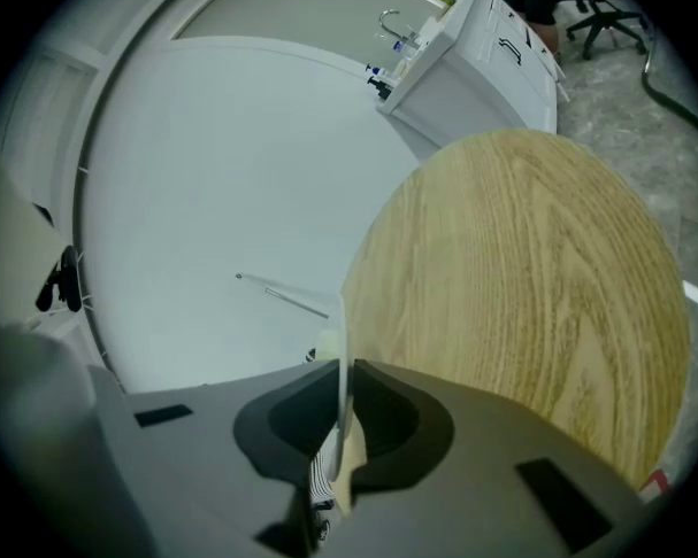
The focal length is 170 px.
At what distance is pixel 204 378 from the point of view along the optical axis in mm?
969

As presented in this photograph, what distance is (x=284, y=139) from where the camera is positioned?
2.009 ft

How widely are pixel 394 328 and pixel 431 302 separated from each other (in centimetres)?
6.5

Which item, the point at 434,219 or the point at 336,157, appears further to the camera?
the point at 336,157

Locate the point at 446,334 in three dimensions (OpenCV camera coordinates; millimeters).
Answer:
(81, 47, 130)

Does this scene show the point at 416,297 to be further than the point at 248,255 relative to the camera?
No

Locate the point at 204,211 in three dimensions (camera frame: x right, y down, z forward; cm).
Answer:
(-68.4, -31.5, 65.5)

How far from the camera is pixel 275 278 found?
0.815 meters

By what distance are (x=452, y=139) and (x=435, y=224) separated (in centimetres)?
81.9

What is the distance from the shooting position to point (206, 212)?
2.160ft

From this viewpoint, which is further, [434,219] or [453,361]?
[434,219]

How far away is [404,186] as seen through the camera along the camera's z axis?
12.96 inches

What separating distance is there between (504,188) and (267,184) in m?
0.819

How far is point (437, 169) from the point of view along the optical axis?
0.218 m

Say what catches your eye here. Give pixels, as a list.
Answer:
- table (527, 297)

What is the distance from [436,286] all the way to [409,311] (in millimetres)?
45

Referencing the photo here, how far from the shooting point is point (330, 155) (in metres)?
0.666

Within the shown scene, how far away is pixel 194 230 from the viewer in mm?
672
